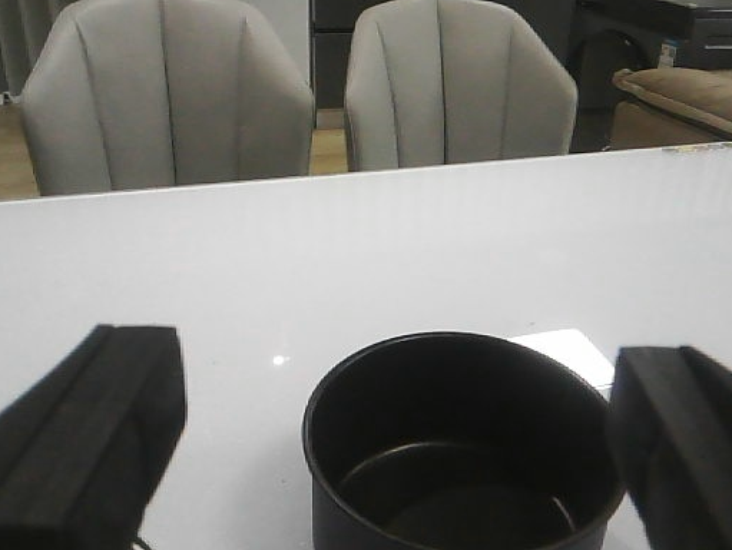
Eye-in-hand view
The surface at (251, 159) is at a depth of 1.313 m.
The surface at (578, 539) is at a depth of 0.312 m.
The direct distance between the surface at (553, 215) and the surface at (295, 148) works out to 0.588 m.
